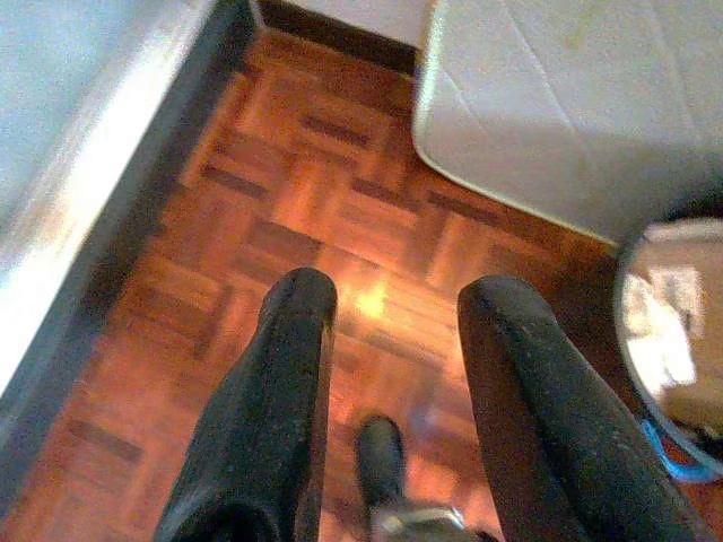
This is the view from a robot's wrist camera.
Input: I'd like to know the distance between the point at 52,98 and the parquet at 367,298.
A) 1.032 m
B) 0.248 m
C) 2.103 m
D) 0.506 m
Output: D) 0.506 m
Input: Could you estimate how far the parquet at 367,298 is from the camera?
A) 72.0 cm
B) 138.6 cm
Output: A) 72.0 cm
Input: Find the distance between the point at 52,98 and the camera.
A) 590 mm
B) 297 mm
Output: A) 590 mm
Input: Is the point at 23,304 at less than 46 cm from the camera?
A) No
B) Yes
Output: A) No
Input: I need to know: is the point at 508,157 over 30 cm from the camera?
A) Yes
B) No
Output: A) Yes
